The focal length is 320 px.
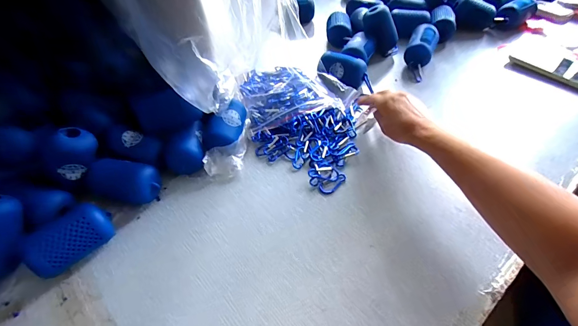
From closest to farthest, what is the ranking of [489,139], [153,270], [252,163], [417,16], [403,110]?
[153,270] → [403,110] → [252,163] → [489,139] → [417,16]

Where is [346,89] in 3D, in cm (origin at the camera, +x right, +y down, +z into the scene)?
(10.0, -12.9, 55.8)

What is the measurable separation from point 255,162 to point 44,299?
0.302 meters

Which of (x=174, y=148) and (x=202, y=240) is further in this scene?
(x=174, y=148)

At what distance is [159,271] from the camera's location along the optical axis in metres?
0.375

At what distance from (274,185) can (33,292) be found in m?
0.309

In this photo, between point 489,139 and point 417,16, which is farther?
point 417,16

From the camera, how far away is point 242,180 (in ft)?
1.530

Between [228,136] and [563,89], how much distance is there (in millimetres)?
625

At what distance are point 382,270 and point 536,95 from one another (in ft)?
1.664

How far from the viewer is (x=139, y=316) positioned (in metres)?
0.341

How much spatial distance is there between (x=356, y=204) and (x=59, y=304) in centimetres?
36.8

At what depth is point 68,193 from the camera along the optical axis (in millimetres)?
420

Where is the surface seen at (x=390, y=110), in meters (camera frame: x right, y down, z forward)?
(0.139, -0.072, 0.434)

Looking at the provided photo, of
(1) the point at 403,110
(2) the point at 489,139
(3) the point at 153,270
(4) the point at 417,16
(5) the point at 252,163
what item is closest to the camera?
(3) the point at 153,270

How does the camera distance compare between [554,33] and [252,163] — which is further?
[554,33]

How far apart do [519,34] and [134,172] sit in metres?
0.890

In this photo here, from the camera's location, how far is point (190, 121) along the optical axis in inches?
19.32

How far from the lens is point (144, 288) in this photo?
0.360 m

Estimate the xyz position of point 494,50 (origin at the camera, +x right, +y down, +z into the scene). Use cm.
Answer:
(44.4, -24.2, 68.6)

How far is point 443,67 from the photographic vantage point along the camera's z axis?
0.666 metres

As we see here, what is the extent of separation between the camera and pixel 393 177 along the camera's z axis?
0.461m

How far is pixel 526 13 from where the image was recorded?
748 mm
